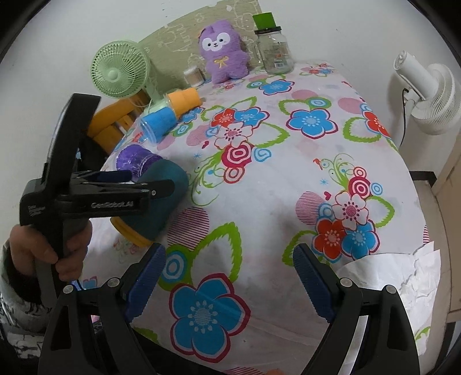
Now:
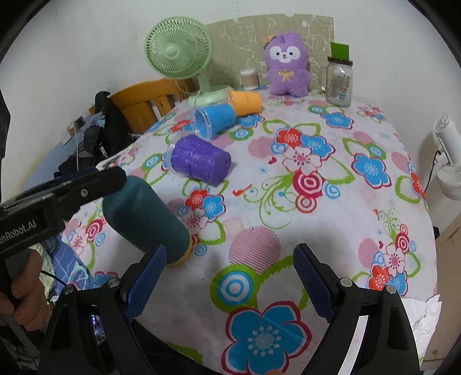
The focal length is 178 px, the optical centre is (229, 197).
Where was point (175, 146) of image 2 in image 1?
[116, 161]
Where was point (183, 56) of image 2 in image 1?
[125, 76]
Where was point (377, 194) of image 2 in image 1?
[319, 144]
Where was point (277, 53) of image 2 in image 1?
[209, 44]
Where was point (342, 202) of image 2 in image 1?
[273, 162]
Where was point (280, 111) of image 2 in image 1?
[220, 97]
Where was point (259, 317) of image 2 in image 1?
[194, 292]
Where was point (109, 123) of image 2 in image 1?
[86, 153]
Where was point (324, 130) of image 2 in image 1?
[260, 100]
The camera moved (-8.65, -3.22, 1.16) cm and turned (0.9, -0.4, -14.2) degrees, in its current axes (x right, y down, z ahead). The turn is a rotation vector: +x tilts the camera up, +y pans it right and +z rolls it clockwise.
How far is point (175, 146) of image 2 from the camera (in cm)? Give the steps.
Match in image 1: (116, 161)
Lens distortion: too large to triangulate
Depth by eye ~ 24.8 cm
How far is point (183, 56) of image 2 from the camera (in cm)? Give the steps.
Match in image 1: (125, 76)
Lens distortion: too large to triangulate
Depth by eye ~ 36.8 cm
